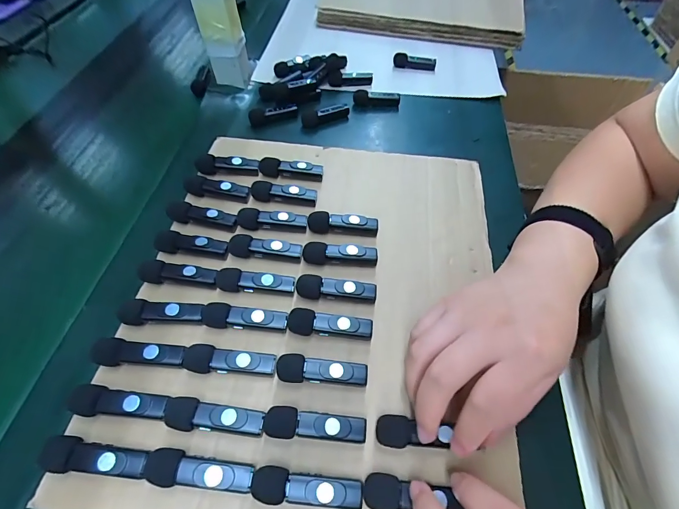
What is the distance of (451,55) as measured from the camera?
0.584 meters

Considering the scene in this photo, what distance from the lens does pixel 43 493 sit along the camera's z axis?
0.691 feet

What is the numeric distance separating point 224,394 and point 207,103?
15.36 inches

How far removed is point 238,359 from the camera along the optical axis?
0.246 metres

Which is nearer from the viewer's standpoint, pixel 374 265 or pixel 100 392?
pixel 100 392

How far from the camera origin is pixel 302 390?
9.86 inches

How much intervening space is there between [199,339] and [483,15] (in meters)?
1.248

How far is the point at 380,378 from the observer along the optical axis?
0.256 m

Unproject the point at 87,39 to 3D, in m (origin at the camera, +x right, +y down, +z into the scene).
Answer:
(-0.729, -0.620, 1.015)

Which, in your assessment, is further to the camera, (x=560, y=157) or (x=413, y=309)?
(x=560, y=157)

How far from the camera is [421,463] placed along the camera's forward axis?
0.746 feet

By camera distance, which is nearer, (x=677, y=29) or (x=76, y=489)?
(x=76, y=489)

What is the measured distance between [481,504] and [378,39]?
0.660 meters

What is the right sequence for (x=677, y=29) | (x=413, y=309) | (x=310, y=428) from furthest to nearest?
(x=677, y=29)
(x=413, y=309)
(x=310, y=428)

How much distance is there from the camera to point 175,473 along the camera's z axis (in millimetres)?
212

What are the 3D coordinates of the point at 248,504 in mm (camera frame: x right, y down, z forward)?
(-55, 151, 212)

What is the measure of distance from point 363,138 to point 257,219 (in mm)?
208

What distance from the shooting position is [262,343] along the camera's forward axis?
271mm

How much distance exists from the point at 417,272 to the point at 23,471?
322 millimetres

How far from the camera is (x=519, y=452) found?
0.753ft

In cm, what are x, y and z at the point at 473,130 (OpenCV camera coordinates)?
(17.6, -16.2, 46.1)

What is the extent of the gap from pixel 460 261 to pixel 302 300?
0.147 meters

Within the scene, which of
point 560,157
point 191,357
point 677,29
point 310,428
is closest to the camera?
point 310,428
